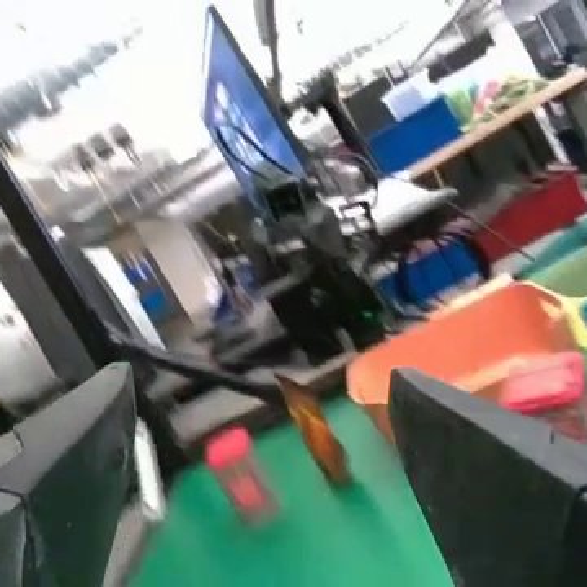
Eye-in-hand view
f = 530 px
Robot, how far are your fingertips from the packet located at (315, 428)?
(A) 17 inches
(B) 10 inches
(A)
